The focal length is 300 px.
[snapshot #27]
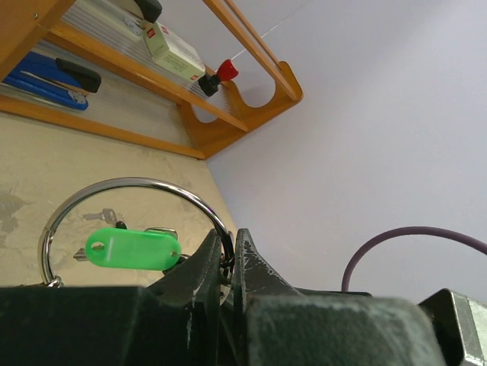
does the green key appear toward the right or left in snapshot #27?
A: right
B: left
B
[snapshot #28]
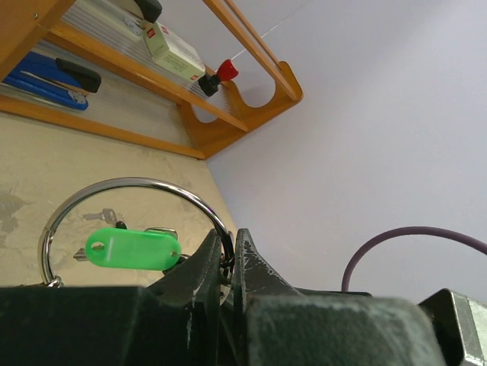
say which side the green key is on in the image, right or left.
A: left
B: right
A
